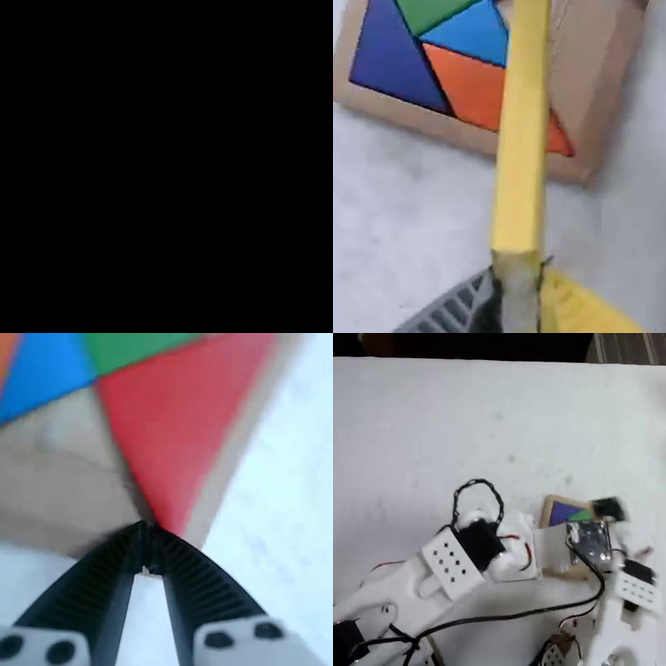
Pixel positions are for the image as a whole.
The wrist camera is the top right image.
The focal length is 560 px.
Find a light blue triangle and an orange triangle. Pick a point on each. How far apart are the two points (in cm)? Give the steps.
Light blue triangle: pixel (470, 31), depth ≈ 23.2 cm
Orange triangle: pixel (486, 91), depth ≈ 23.2 cm
Difference across the image ≈ 2.5 cm
Depth difference = 23.2 − 23.2 = 0.0 cm
Straight-line distance = √(difference across the image² + depth difference²) = √(2.5² + 0.0²) = 2.5 cm
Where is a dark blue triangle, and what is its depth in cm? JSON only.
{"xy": [390, 51], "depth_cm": 24.0}
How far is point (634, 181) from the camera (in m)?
0.228
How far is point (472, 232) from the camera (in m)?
0.245
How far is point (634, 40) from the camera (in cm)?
21.7
